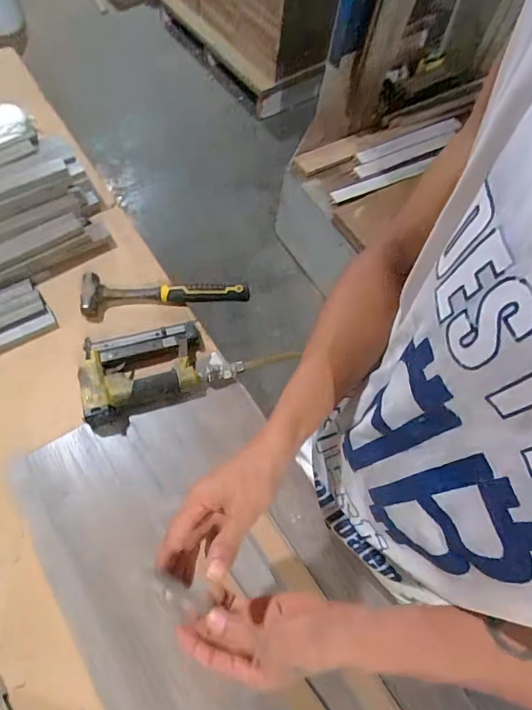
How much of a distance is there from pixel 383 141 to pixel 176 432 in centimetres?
181.9

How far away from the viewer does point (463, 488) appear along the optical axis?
0.29 m

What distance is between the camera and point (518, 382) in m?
0.23

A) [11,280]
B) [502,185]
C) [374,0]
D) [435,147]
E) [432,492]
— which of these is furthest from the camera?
[435,147]

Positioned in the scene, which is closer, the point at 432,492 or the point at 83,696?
the point at 432,492

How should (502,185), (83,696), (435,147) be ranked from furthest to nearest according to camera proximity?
(435,147) → (83,696) → (502,185)

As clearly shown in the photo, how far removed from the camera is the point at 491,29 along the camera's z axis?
2.17 m

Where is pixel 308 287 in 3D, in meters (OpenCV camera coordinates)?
(0.175, -0.285, 2.120)

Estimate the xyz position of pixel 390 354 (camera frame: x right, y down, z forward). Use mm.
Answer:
(111, 8, 407)

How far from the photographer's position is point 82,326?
0.66 metres

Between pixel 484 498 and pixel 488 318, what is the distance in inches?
4.54

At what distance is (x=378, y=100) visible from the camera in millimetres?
2124

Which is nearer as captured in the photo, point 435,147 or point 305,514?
point 305,514

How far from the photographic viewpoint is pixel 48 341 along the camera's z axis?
632 mm

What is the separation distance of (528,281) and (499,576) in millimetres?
190

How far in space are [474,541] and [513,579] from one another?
0.097 feet

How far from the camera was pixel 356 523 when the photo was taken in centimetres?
41.5

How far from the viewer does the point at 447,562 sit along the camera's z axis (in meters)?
0.33

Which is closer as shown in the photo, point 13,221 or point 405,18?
point 13,221

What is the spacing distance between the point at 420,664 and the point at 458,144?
409mm

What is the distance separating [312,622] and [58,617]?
0.34m

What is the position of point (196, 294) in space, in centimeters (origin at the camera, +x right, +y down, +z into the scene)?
(-12.5, -8.9, 70.1)

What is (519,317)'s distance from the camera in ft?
0.75
